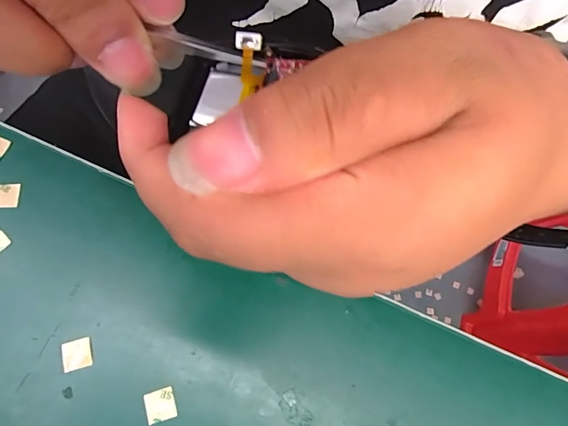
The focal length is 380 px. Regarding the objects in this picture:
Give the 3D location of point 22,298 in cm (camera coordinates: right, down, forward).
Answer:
(-15.1, 5.0, 21.6)

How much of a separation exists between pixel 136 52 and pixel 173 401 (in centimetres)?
18.0

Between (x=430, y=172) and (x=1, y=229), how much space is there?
24.8cm

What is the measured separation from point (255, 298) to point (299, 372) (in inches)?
1.89

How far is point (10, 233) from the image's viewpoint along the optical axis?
0.224 metres

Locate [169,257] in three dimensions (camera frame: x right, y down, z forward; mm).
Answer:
(-70, 27, 230)

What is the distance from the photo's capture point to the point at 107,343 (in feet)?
0.696

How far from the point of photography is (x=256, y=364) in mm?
217

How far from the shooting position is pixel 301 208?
81 mm

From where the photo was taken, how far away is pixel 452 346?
230 millimetres

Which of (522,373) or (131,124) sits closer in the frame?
(131,124)

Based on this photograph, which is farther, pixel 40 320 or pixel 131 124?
pixel 40 320

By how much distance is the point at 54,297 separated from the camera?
0.217 meters

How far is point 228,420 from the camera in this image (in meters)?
0.206

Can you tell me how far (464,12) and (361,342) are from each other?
0.172 meters

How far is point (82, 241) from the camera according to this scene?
0.229m

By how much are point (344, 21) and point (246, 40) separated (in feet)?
0.291

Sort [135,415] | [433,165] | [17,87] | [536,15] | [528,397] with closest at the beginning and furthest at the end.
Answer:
[433,165] → [536,15] → [135,415] → [528,397] → [17,87]

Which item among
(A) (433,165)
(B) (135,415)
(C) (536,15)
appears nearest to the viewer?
(A) (433,165)

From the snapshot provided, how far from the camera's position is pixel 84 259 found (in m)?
0.226

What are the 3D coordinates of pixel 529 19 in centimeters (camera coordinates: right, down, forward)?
(9.6, -7.6, 15.5)

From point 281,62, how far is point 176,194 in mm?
48

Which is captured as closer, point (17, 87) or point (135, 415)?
point (135, 415)
